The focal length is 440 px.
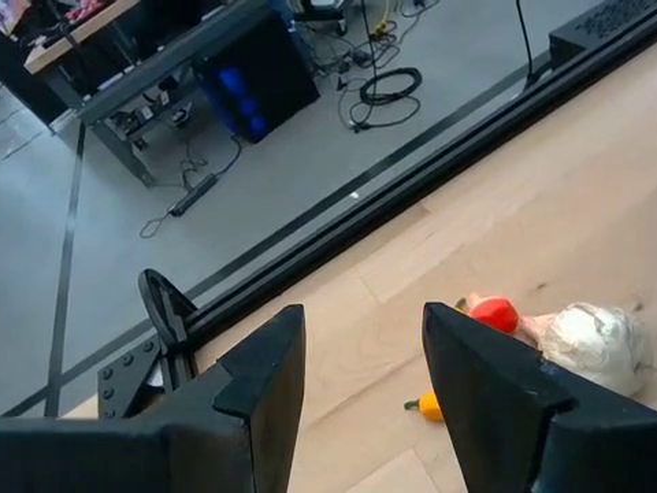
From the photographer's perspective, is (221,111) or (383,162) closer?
(383,162)

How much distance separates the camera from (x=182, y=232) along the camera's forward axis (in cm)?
208.4

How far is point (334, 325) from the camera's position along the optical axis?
0.321 meters

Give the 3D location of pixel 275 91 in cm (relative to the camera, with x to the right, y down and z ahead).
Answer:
(-26.8, -78.5, 224.5)

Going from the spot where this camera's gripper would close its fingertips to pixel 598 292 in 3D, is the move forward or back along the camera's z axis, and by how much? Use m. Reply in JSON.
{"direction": "forward", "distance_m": 0.150}

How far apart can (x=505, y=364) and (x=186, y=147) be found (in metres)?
2.823

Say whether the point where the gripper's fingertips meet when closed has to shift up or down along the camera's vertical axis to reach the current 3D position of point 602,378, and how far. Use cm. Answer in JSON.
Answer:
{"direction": "down", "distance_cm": 4.1}

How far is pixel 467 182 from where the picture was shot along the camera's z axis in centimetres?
36.0

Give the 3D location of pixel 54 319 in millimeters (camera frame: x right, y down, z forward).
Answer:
(-1305, 348, 2064)

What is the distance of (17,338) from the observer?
6.853 ft

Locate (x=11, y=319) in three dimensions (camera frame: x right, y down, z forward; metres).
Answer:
(-1.635, 0.378, 2.231)

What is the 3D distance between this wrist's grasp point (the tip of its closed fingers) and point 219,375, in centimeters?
4.9

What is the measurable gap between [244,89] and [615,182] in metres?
2.087

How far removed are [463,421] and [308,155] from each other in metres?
2.025

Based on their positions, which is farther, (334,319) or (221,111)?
(221,111)

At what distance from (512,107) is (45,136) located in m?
4.748

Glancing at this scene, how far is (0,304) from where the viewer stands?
2380 millimetres

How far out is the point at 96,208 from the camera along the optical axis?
2.651 metres

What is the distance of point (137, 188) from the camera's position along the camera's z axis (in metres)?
2.597

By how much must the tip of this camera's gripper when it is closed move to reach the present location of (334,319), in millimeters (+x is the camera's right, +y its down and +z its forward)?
(-4, 33, 214)

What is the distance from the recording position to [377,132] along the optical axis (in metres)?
1.946

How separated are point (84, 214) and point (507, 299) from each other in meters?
2.916

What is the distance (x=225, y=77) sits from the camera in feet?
6.851

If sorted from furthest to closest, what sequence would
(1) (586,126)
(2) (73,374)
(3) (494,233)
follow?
(2) (73,374) → (1) (586,126) → (3) (494,233)

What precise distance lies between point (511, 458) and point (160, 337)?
32.3cm

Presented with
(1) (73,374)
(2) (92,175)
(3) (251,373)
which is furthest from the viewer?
(2) (92,175)
